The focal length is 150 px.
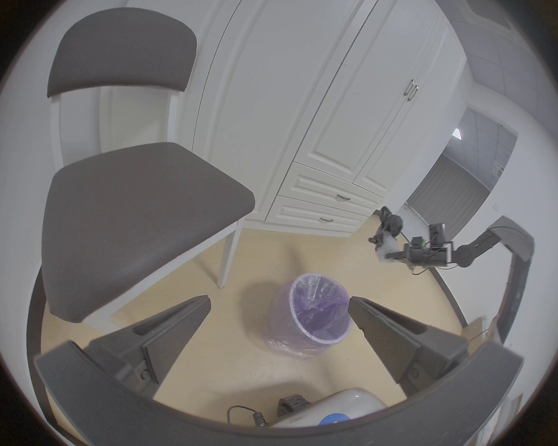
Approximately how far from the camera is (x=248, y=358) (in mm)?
408

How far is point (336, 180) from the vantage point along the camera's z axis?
2.494 ft

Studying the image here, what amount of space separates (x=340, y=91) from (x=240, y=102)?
1.246 feet

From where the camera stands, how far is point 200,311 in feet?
0.258

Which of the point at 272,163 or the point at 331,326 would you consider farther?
the point at 272,163

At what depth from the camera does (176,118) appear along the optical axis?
391 millimetres

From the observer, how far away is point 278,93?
16.78 inches

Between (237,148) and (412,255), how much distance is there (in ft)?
2.284

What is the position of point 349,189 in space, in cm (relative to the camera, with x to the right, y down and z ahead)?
(40.6, -19.3, 83.2)

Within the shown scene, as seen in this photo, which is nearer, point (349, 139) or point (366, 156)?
point (349, 139)

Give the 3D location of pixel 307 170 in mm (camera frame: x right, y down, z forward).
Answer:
(131, -241, 681)

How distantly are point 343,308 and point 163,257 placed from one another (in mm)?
512

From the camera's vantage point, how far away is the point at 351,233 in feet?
3.992

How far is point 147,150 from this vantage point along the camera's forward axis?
0.291 metres

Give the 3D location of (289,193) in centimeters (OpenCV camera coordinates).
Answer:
(5.2, -14.7, 75.1)

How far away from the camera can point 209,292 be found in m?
0.533

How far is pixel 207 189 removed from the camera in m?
0.271

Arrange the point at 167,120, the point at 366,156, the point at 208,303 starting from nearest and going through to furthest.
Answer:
the point at 208,303, the point at 167,120, the point at 366,156

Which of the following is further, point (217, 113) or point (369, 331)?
point (217, 113)

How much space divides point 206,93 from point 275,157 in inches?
13.75

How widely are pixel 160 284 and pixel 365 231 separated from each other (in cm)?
172.2

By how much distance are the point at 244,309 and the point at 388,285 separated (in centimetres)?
110.1

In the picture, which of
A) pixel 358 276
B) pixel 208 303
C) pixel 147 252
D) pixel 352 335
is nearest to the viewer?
pixel 208 303
